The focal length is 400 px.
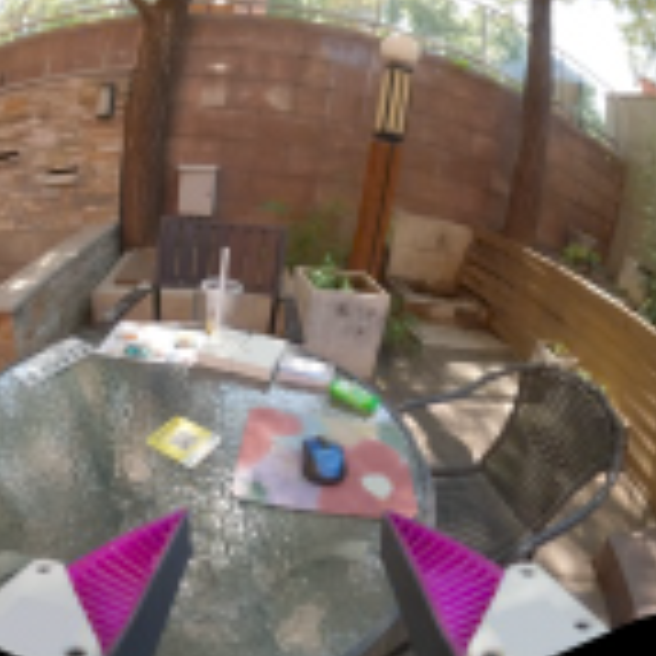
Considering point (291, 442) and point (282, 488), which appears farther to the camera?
point (291, 442)

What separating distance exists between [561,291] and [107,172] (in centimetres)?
368.2

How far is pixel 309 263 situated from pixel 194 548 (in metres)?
3.51

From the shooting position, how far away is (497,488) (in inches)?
41.28

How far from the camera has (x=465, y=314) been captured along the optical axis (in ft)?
11.29

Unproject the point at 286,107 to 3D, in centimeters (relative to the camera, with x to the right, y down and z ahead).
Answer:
(-30.9, -195.6, 314.6)

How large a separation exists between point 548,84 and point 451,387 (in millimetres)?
3062

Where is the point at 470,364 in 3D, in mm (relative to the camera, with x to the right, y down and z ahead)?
(1029, 242, 2760)

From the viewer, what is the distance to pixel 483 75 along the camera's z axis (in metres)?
3.23

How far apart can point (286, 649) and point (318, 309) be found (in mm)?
1782

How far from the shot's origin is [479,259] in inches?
142.43

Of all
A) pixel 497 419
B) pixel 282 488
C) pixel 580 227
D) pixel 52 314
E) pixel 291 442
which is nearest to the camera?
pixel 282 488

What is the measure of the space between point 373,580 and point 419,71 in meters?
3.98

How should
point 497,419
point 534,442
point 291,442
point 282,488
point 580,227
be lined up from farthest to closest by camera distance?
1. point 580,227
2. point 497,419
3. point 534,442
4. point 291,442
5. point 282,488

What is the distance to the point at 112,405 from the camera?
0.58 meters

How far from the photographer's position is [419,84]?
3.21m

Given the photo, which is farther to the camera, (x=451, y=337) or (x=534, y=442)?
(x=451, y=337)

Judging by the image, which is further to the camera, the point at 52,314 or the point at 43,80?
the point at 43,80

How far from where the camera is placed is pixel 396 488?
540 mm

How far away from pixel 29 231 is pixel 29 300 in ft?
6.25

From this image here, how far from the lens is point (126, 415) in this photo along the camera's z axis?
0.57 meters

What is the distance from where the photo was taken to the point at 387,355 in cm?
264.5

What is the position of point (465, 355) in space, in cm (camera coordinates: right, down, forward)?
(104.0, 18.6, 289.8)
